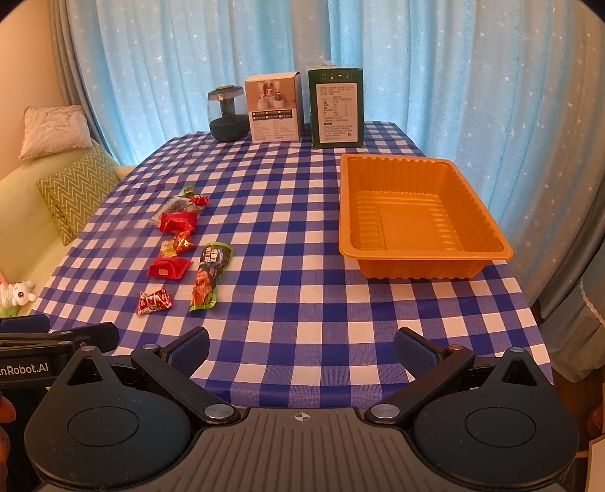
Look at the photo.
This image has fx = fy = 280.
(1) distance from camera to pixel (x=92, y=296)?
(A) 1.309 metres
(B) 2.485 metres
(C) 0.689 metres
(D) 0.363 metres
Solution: D
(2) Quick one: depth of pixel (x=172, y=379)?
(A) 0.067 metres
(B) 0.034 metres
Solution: A
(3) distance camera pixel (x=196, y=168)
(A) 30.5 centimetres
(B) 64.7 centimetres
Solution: B
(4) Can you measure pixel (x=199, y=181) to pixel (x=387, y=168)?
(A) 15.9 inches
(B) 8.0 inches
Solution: A
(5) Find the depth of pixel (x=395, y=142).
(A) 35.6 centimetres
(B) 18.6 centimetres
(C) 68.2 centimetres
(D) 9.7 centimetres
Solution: C
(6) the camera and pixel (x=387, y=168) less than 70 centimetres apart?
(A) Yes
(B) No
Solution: A
